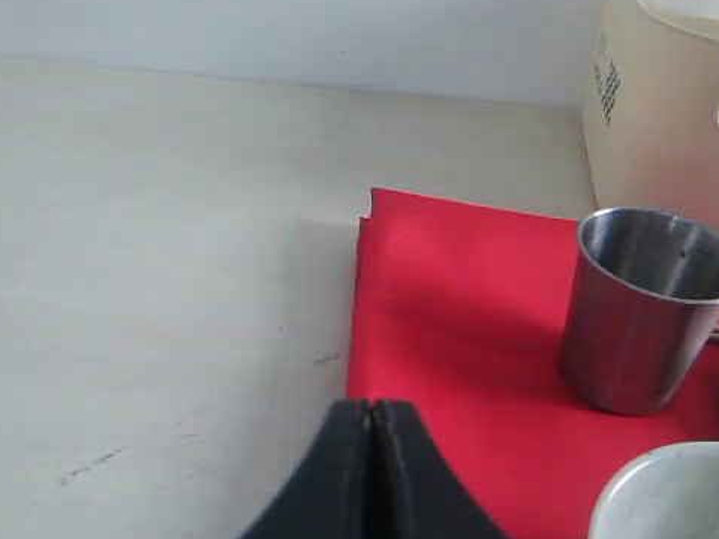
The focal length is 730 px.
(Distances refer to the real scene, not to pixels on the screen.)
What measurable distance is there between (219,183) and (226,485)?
0.852 ft

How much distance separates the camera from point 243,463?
0.334 metres

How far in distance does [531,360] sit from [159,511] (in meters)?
0.197

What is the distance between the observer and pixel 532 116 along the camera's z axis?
657 mm

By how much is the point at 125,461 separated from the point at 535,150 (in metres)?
0.413

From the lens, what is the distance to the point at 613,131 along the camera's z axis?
50.9 centimetres

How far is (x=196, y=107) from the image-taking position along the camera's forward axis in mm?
623

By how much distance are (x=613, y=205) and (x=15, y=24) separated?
1.729ft

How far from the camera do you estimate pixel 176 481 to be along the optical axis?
324mm

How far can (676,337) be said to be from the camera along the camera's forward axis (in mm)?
319

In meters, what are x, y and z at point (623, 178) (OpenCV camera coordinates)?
(0.181, -0.062, 0.503)

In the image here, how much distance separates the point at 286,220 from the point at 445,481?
41.4 cm

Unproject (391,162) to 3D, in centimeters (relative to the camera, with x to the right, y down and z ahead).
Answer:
(2.5, -8.4, 57.2)

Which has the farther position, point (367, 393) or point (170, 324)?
point (170, 324)

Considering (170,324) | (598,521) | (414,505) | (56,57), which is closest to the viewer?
(414,505)

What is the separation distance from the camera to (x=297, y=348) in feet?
1.301

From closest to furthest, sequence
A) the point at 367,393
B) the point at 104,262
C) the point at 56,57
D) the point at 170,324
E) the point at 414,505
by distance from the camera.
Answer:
the point at 414,505
the point at 367,393
the point at 170,324
the point at 104,262
the point at 56,57

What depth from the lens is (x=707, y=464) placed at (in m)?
0.271

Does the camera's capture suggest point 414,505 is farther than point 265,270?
No

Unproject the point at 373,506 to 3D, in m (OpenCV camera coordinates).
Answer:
(0.002, 0.032, 0.099)

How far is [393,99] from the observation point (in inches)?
26.17

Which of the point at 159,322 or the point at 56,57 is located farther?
the point at 56,57

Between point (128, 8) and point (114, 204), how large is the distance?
0.235 m
